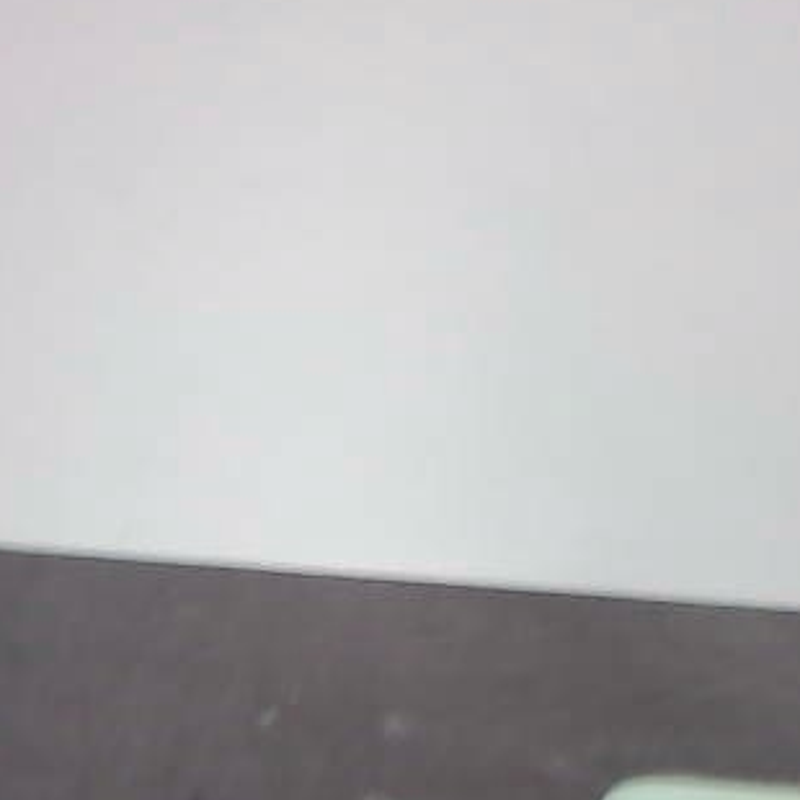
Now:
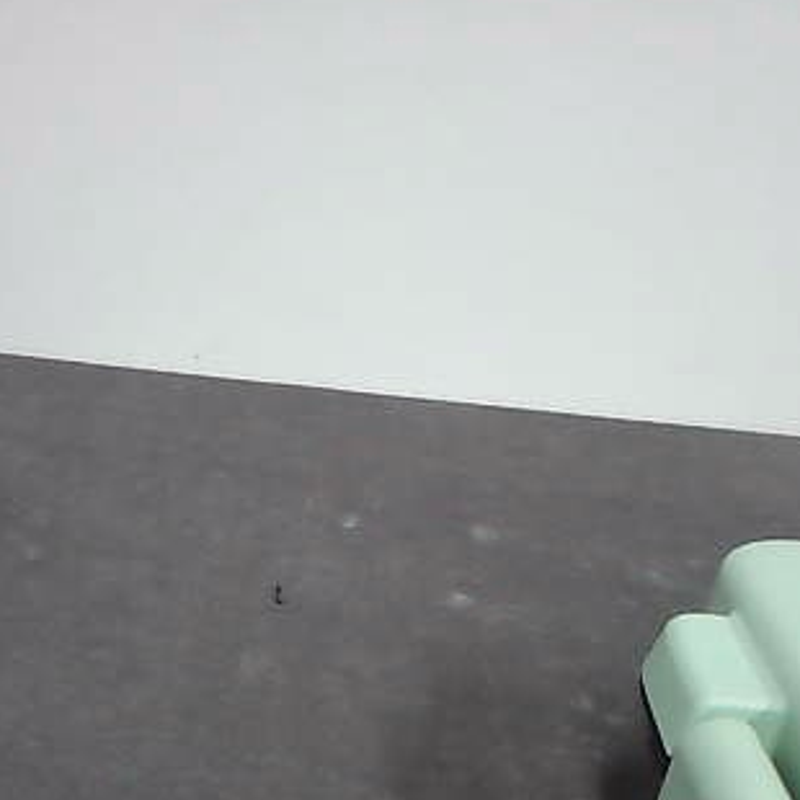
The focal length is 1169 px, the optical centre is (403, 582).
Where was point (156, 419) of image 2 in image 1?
[81, 610]
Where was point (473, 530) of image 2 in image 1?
[386, 723]
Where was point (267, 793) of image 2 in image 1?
out of view
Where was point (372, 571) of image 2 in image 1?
[287, 774]
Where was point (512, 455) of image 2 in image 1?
[423, 636]
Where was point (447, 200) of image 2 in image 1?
[358, 397]
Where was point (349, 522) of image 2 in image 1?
[266, 720]
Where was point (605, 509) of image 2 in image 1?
[509, 693]
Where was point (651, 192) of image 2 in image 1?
[546, 389]
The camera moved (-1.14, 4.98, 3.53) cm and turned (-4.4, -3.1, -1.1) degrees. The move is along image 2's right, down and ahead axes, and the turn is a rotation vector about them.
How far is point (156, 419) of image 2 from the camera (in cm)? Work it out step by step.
Match in image 1: (81, 610)
Lens distortion: small
Without the rotation = (81, 610) rotated by (4.4, 3.1, 1.1) degrees = (148, 515)
Parallax in y = 515 − 419 = 96 px
Pixels from centre = 515 − 582 = -67 px
Depth = (focal length × move down − pixels from centre × move ahead) ÷ parallax = (1169 × 4.98 − (-67) × 3.53) ÷ 96 = (5821.62 − (-236.51)) ÷ 96 = 6058.13 ÷ 96 = 63.1 cm
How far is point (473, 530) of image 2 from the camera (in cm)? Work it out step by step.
Match in image 1: (386, 723)
Lens distortion: small
Without the rotation = (386, 723) rotated by (4.4, 3.1, 1.1) degrees = (447, 633)
Parallax in y = 633 − 530 = 103 px
Pixels from centre = 633 − 582 = 51 px
Depth = (focal length × move down − pixels from centre × move ahead) ÷ parallax = (1169 × 4.98 − 51 × 3.53) ÷ 103 = (5821.62 − 180.03) ÷ 103 = 5641.59 ÷ 103 = 54.8 cm
